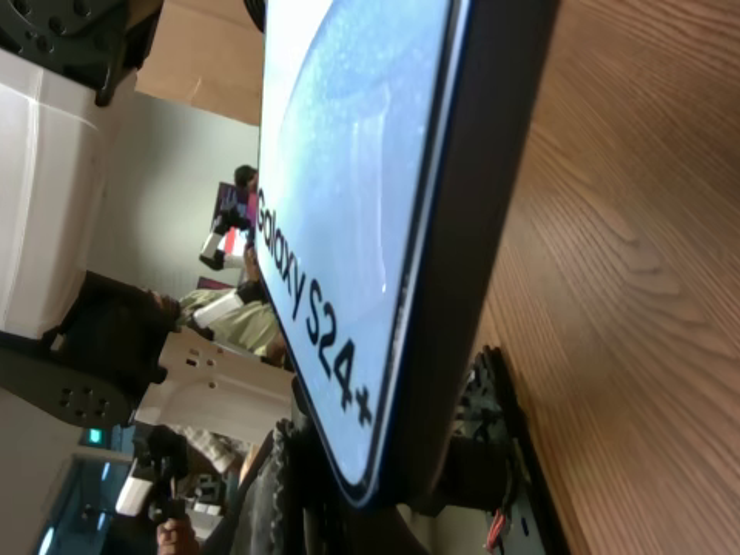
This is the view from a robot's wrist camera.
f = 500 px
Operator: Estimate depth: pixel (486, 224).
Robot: 1.7 inches.
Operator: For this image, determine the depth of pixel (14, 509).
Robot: 137.1 inches.
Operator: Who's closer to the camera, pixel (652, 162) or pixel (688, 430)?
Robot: Pixel (688, 430).
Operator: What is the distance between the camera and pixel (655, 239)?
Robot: 16.3 inches.
